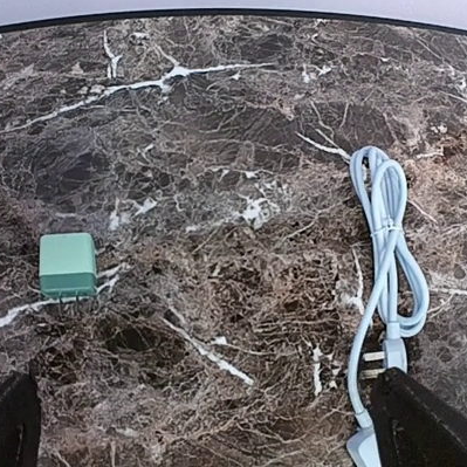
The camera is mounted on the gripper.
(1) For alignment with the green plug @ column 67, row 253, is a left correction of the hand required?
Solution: Yes
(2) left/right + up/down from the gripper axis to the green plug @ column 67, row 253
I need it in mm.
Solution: It's 102 mm to the left and 71 mm down in the gripper's frame.
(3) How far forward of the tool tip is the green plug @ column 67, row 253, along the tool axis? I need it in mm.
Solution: 174 mm or so.
